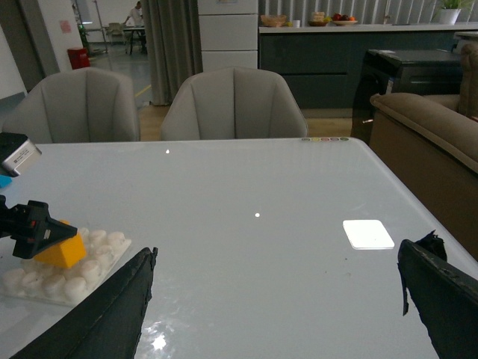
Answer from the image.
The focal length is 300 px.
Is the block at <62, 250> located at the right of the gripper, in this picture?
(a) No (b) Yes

(a) No

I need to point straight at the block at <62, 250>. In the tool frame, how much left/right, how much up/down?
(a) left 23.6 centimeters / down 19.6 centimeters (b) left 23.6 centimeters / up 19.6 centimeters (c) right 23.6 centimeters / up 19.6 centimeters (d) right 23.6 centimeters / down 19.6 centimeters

(a) left 23.6 centimeters / down 19.6 centimeters

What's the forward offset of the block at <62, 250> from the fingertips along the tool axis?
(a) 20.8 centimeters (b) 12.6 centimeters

(a) 20.8 centimeters

